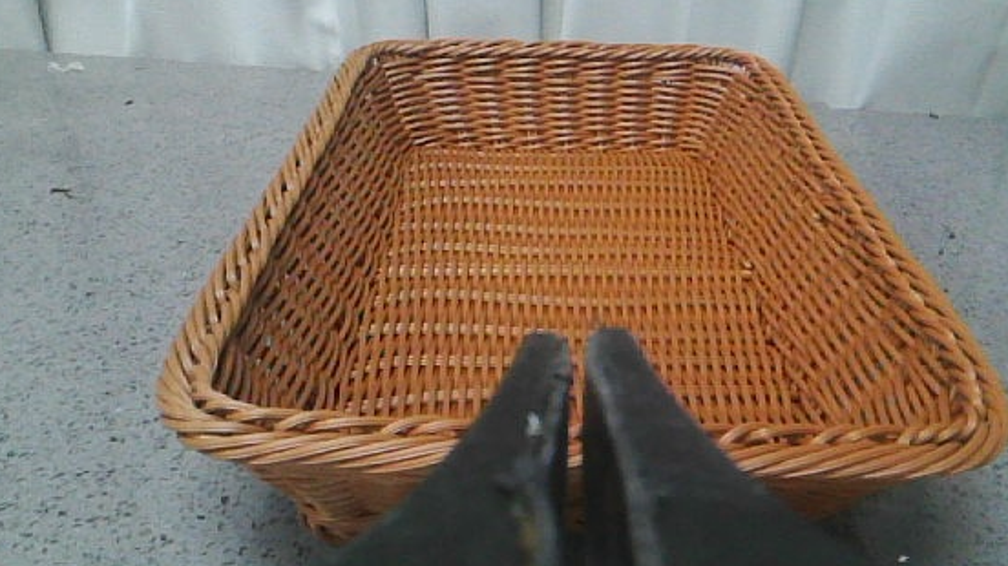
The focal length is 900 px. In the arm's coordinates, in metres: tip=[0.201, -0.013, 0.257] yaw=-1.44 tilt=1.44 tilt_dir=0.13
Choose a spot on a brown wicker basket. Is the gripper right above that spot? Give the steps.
Brown wicker basket: pixel (473, 196)
Going straight down, the gripper lands: below the picture
Error right in the picture ≈ -0.036 m
Error up in the picture ≈ 0.323 m
Picture right, in the arm's axes = (cos(yaw), sin(yaw)) = (cos(-1.44), sin(-1.44)) = (0.130, -0.991)
Picture up, in the arm's axes = (-sin(yaw), cos(yaw)) = (0.991, 0.130)
Move = error right × picture right + error up × picture up = -0.036 × (0.130, -0.991) + 0.323 × (0.991, 0.130) = (0.315, 0.078) m
New position = tip + move = (0.201, -0.013) + (0.315, 0.078) = (0.516, 0.065) m
Distance to move = √(0.315² + 0.078²) = 0.325 m
Lined up (within 0.02 m)? 0.325 ≥ 0.02, so no
